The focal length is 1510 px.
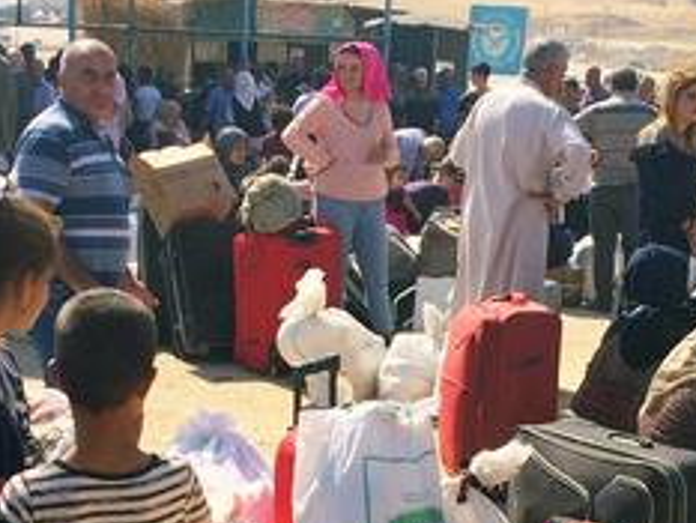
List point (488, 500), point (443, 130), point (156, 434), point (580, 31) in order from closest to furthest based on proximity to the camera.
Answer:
point (488, 500) < point (156, 434) < point (443, 130) < point (580, 31)

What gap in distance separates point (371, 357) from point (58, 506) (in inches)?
180

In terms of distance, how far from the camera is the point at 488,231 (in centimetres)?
715

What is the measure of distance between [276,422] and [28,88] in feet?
23.3

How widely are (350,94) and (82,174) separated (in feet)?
9.15

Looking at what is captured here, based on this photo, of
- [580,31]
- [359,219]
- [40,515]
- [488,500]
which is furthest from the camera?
[580,31]

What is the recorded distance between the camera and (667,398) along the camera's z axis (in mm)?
5171

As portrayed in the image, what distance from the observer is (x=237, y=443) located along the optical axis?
4334mm

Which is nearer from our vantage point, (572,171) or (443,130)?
(572,171)

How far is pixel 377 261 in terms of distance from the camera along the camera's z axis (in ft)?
26.9

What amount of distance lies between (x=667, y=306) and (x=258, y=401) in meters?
2.45

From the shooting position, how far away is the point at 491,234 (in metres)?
7.14

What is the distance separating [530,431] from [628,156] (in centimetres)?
424

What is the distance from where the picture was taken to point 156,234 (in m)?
8.72

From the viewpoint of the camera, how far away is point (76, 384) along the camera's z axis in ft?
8.68

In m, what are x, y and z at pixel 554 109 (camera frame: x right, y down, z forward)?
(0.95, -0.70, 7.04)

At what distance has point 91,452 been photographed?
2.69 m

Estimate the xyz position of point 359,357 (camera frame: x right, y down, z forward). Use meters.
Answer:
(0.06, 0.45, 7.10)

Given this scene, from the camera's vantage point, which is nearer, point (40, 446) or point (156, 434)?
point (40, 446)

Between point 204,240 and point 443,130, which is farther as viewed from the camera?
point 443,130

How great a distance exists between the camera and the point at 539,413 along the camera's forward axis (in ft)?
20.0

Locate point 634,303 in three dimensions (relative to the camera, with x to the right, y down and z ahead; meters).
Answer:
(1.16, 0.17, 6.10)

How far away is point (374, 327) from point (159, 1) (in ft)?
66.5
